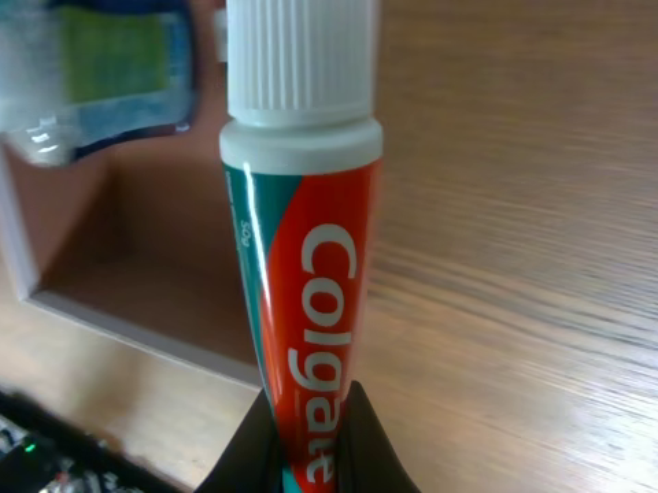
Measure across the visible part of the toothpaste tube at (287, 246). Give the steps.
True size ≈ 1.8 cm
Edge pixels: (237, 246), (366, 246)
Size in pixels = 366 - 237 = 129 px
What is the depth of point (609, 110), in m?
0.184
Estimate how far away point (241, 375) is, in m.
0.216
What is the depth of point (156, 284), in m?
0.302
